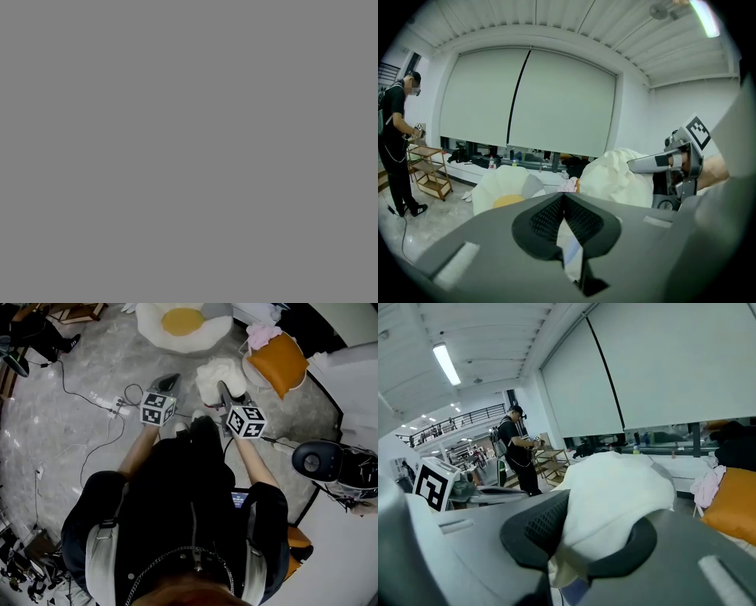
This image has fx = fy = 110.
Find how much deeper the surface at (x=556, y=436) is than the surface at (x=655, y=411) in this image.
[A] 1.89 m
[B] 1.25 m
A
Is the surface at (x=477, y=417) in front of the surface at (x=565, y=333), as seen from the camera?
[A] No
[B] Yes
A
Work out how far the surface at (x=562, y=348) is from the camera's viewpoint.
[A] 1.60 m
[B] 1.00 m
A
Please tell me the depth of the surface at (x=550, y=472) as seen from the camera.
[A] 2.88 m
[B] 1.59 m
A
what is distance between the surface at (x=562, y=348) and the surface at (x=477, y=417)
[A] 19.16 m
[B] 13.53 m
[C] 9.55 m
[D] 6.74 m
D
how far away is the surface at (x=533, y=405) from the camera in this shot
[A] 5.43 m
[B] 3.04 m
B
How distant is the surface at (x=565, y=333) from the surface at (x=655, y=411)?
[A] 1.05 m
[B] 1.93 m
B
